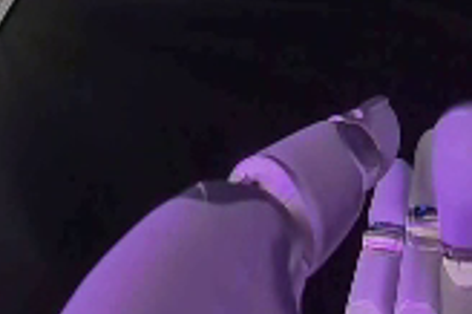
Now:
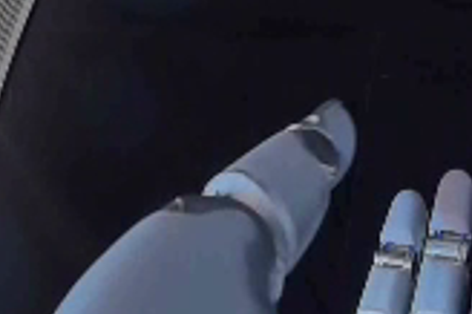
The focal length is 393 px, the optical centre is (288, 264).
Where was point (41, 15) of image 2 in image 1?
[23, 8]
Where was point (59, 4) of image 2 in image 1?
[42, 2]
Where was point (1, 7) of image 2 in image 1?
out of view
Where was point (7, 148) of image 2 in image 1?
out of view
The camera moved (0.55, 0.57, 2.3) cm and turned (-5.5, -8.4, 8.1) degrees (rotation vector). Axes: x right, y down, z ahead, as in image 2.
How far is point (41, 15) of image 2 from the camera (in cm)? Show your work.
Same point in image 1: (23, 8)
Lens distortion: too large to triangulate
Depth ≈ 105.2 cm
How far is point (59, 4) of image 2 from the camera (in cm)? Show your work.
Same point in image 1: (42, 2)
Lens distortion: too large to triangulate
Depth ≈ 102.2 cm
